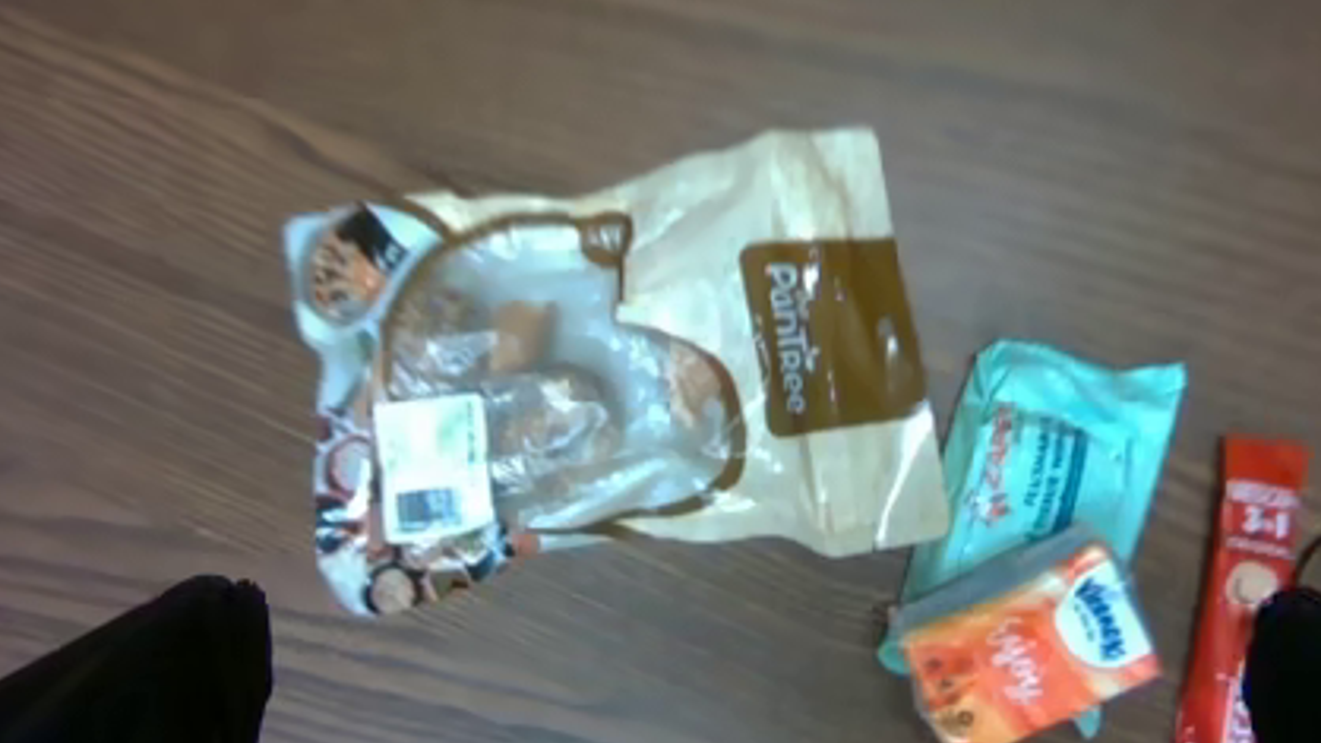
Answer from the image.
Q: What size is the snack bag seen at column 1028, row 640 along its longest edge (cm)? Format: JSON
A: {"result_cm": 7.4}
